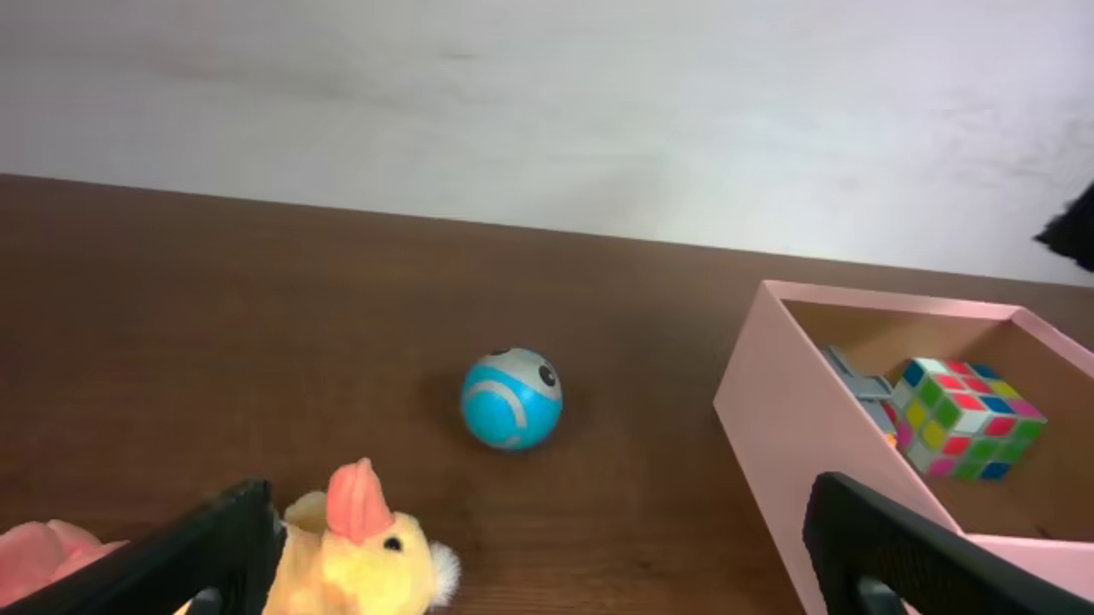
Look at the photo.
Would sliding the multicoloured cube located at (970, 426) leftward in the image start closing the horizontal gap to the blue-striped ball located at (510, 402)?
Yes
Suppose I mirror this picture across its horizontal axis. Would the multicoloured cube located at (970, 426) then appear on the left or right?
Right
